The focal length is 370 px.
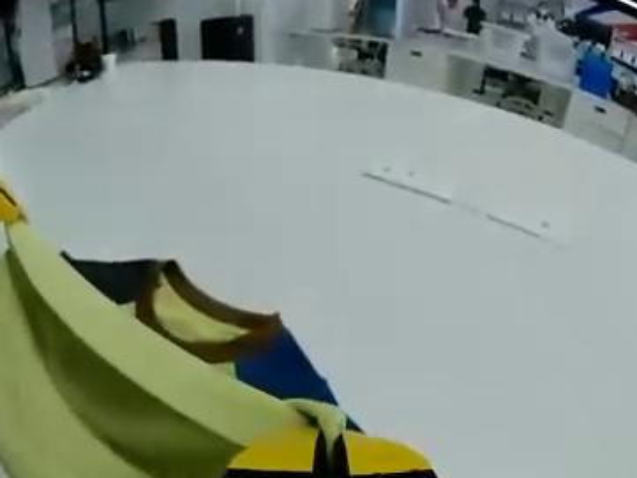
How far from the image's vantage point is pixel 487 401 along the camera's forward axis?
230 mm

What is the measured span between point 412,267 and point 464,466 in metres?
0.197

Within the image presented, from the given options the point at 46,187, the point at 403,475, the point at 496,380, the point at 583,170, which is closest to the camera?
the point at 403,475

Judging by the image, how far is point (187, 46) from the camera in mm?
2900

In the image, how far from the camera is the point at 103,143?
62.9cm

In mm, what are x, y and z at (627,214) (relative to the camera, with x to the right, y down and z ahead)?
(516, -55, 471)

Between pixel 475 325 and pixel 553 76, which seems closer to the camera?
pixel 475 325

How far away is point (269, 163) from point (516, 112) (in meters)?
3.919

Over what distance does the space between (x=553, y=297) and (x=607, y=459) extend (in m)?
0.176

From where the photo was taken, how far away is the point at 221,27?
7.766 feet

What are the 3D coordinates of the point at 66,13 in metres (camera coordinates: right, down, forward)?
(-4.230, -3.892, 4.346)

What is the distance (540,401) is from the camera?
226mm

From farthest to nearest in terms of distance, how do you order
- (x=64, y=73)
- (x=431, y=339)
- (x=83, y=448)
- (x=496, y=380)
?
(x=64, y=73) > (x=431, y=339) > (x=496, y=380) > (x=83, y=448)

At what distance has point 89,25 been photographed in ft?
15.695

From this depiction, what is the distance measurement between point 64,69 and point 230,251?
681.6 cm

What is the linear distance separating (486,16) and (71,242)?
6184 millimetres

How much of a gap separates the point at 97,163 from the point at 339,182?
16.30 inches

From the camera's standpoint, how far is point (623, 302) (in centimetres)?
30.8

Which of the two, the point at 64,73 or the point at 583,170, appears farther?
the point at 64,73

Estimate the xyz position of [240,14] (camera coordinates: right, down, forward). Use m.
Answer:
(-0.586, -1.683, 2.397)

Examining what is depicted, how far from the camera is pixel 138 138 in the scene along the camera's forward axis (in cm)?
63.1

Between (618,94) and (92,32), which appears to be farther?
(92,32)

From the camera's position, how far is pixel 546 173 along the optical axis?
56.0 cm
